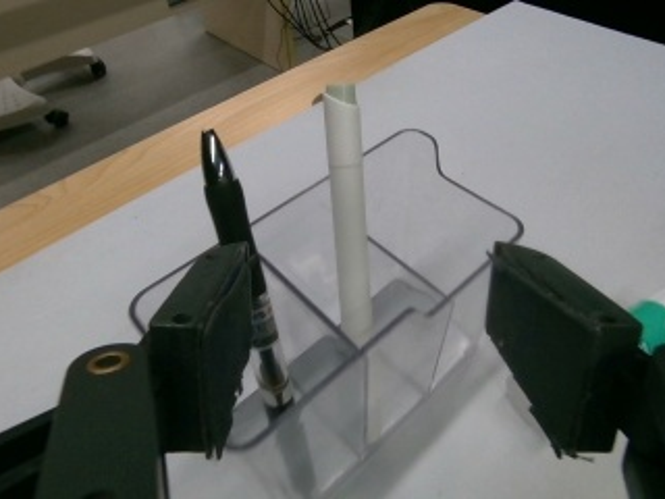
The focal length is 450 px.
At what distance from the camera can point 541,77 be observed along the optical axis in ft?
1.304

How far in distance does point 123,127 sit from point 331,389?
162.3 cm

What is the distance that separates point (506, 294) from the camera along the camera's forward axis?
0.300ft

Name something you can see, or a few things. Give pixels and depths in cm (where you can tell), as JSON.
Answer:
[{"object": "black pen", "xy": [227, 206], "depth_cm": 13.6}, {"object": "white pen", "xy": [348, 227]}]

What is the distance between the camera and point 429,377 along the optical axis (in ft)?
0.630

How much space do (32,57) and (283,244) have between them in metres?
1.324

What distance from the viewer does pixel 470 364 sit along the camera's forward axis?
0.225 m

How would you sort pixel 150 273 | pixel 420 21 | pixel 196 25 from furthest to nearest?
1. pixel 196 25
2. pixel 420 21
3. pixel 150 273

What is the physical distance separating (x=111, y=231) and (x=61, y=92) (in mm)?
1757

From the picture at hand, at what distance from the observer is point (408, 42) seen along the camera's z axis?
1.633 ft

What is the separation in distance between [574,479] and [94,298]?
26.1 centimetres

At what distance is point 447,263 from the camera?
0.211m

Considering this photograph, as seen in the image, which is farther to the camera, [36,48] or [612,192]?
[36,48]

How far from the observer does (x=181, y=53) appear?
1849 millimetres

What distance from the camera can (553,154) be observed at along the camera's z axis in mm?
328

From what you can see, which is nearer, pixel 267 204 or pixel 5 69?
pixel 267 204

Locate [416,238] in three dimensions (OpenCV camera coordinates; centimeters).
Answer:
(4.1, -0.6, 22.0)

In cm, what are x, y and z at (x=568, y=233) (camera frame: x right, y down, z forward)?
(14.4, -1.0, 27.8)
